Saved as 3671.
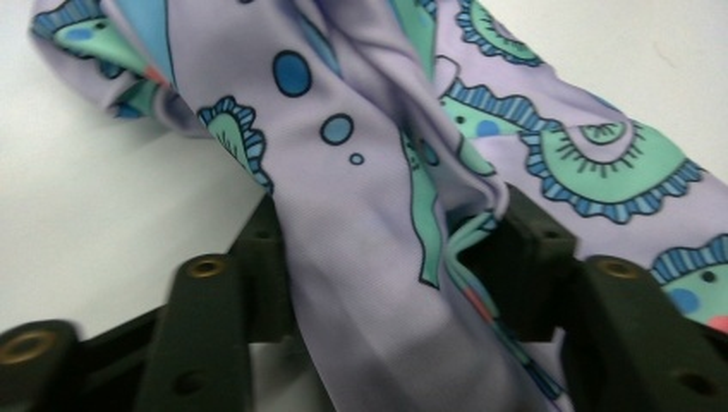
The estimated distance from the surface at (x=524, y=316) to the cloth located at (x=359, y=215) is 0.038 metres.
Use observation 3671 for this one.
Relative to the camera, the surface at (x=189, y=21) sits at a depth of 0.076 metres.
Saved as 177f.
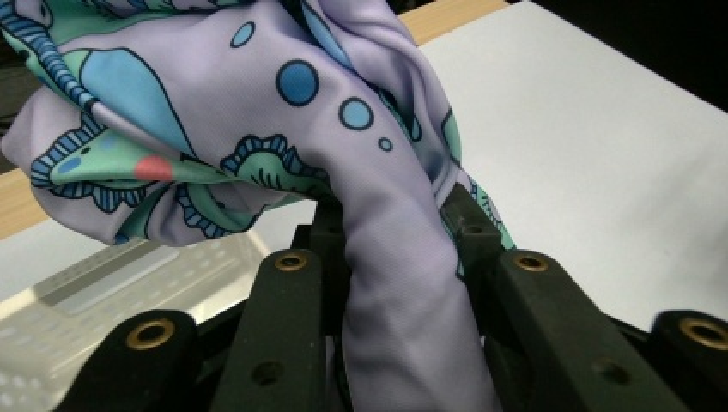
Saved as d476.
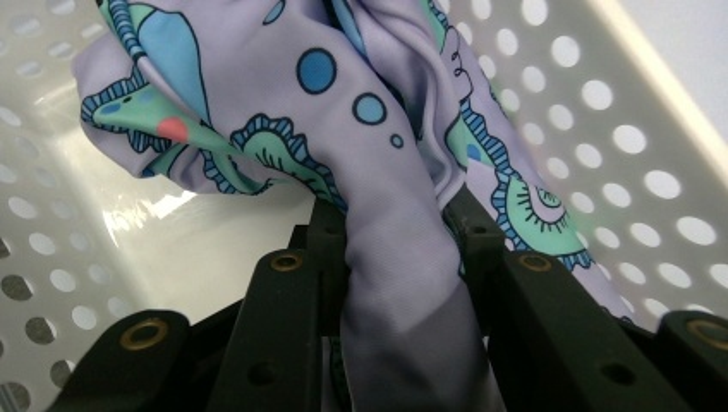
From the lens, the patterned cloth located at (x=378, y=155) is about 0.078 metres away.
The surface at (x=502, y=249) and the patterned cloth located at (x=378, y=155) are 0.034 metres apart.
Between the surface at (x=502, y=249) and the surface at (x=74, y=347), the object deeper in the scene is the surface at (x=74, y=347).
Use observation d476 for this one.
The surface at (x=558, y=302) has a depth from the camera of 0.064 metres.
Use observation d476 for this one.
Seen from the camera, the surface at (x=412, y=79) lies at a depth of 0.086 metres.
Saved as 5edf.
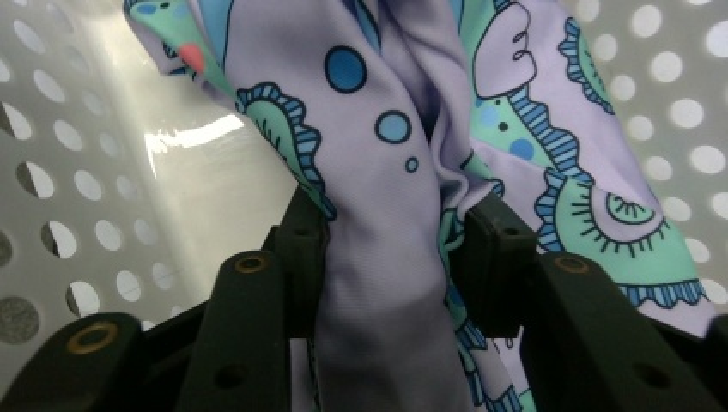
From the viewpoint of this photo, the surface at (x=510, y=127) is 0.121 metres away.
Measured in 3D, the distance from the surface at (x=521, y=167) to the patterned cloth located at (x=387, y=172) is 0.053 metres.
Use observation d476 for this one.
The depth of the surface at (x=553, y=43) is 0.099 metres.
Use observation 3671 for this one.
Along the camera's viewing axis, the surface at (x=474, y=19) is 0.101 metres out.
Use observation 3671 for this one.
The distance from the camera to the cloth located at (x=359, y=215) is 0.077 metres.
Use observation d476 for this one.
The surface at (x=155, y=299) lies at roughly 0.146 metres from the camera.
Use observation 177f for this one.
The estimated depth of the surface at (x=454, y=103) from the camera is 0.455 metres.
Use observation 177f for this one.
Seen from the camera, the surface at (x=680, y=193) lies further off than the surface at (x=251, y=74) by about 0.335 metres.
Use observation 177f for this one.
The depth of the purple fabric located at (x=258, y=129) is 0.086 metres.
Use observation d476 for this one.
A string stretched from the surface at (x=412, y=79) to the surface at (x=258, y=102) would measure 0.035 metres.
